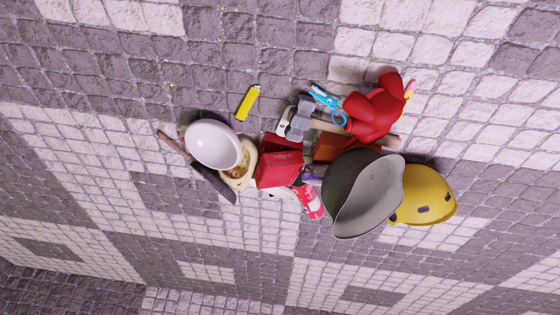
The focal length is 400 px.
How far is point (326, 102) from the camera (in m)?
0.98
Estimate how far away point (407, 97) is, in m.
0.97
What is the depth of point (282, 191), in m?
1.43
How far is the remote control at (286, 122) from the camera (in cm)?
110.6
